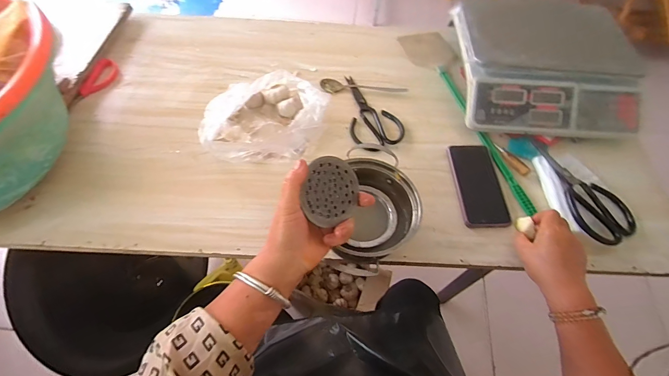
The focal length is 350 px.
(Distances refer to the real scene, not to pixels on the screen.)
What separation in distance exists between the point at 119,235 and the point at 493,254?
1.920 feet

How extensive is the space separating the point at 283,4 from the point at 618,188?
1891 mm

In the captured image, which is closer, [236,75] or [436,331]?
[436,331]

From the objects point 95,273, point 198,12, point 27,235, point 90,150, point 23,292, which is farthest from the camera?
point 198,12

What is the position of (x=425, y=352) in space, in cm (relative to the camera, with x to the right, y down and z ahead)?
(15.9, 28.8, 61.2)

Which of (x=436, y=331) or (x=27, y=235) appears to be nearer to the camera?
(x=27, y=235)

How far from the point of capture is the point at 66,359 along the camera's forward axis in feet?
2.540

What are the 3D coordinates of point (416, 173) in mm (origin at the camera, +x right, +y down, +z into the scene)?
(145, -26, 617)

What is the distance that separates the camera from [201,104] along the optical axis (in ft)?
2.268

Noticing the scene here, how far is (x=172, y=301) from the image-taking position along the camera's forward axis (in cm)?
98.5

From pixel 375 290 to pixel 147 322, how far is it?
0.631 m

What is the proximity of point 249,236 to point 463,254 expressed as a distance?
338mm

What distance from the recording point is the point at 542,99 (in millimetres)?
654

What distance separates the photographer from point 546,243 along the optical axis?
0.484 m

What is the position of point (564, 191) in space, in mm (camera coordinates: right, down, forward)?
(388, 5, 587)

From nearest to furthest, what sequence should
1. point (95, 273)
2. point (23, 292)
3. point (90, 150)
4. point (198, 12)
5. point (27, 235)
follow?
point (27, 235), point (90, 150), point (23, 292), point (95, 273), point (198, 12)

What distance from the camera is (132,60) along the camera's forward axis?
74.3 cm

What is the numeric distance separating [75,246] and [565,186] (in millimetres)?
799

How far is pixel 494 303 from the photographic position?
119.7cm

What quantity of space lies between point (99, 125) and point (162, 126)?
0.116 m

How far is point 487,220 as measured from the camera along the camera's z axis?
0.574 metres

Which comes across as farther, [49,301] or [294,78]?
[49,301]

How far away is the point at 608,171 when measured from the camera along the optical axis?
663mm
